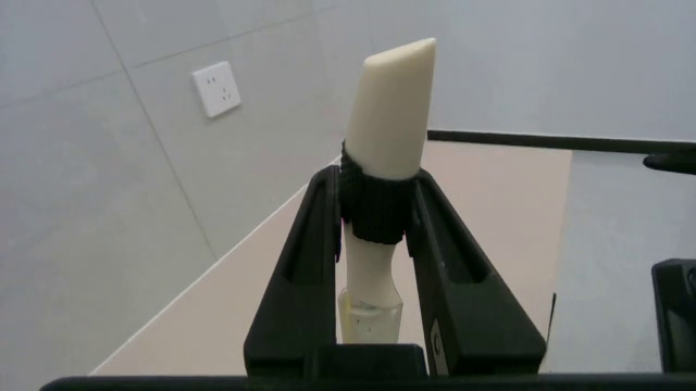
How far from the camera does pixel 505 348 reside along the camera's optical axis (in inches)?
2.41

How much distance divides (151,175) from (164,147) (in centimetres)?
5.6

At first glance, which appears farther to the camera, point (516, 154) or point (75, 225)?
point (516, 154)

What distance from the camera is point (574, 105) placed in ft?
6.75

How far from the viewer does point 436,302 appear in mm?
76

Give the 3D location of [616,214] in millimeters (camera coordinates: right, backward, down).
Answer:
(1379, -1814, 61)

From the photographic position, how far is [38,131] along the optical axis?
0.47 metres

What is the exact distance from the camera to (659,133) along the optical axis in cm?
203.7

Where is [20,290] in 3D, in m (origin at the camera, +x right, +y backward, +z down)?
(-0.426, -0.467, 0.115)

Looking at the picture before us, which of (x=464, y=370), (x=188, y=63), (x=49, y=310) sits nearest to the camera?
(x=464, y=370)

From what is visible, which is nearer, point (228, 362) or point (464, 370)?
point (464, 370)

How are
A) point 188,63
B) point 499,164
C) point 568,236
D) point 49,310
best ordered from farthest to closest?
point 568,236, point 499,164, point 188,63, point 49,310

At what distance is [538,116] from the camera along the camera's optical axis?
6.997ft

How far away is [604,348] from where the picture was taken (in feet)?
4.18

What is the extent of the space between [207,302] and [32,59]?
17.31 inches

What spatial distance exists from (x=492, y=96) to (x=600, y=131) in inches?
26.76

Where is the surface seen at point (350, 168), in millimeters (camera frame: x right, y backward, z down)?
(1, -99, -9)

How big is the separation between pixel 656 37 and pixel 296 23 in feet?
6.38

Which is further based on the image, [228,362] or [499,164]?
[499,164]

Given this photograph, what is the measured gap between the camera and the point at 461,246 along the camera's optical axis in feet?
0.28

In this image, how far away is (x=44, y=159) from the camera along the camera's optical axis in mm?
480

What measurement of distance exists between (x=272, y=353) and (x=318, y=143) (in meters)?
1.01

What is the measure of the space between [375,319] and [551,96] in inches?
92.46
